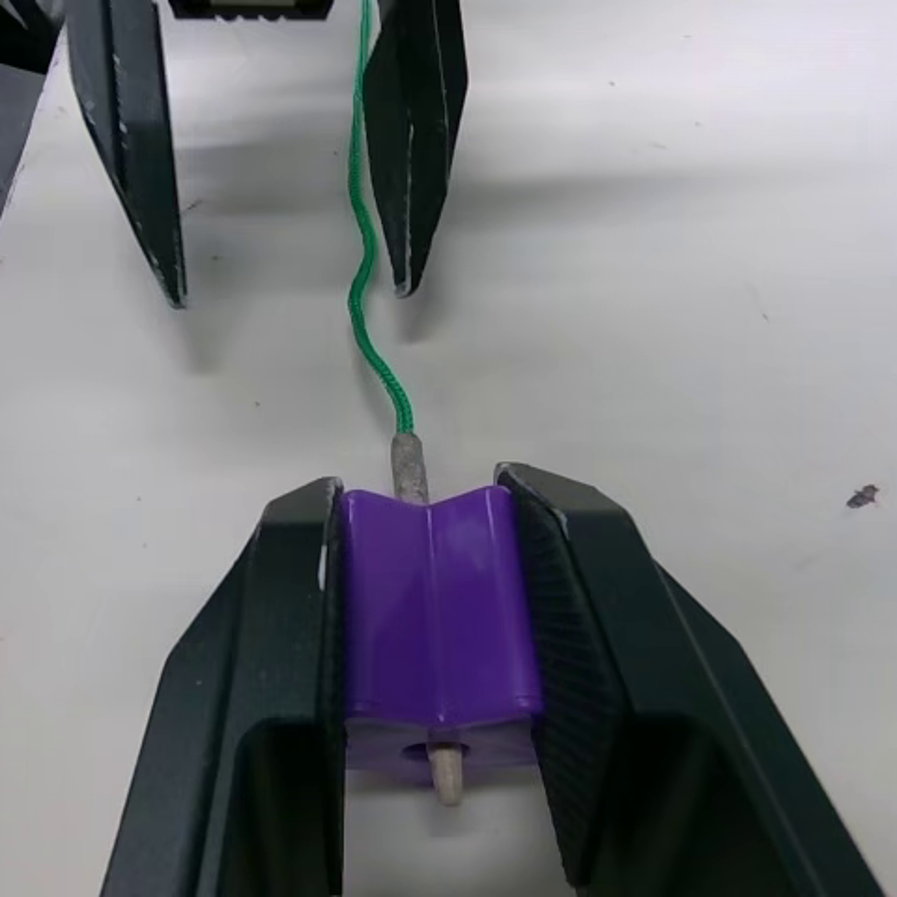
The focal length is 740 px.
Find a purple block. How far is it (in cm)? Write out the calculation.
Location: (430, 608)
Edges: (436, 505), (445, 739)
Size in the image = sqrt((445 - 436)^2 + (739 - 505)^2) = 234 px
Actual size ≈ 2.8 cm
Depth = focal length * actual size / size in the image = 740 * 2.8 / 234 = 8.9 cm
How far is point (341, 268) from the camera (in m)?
0.162
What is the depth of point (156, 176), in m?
0.128
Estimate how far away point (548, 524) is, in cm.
7.7
